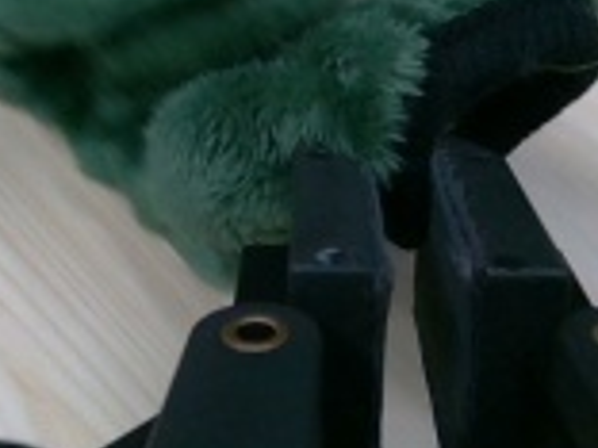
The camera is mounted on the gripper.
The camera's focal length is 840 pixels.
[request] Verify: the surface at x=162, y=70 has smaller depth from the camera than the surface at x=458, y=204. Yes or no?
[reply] No.
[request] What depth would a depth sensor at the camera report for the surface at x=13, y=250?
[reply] Maybe 18.5 centimeters.
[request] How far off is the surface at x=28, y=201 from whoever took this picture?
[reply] About 19.1 centimeters from the camera.
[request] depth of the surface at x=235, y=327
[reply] Estimated at 7.3 centimeters.
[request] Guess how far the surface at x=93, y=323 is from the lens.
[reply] It's roughly 17.6 centimeters from the lens.
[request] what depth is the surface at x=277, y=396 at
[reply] Depth: 6.4 centimeters.
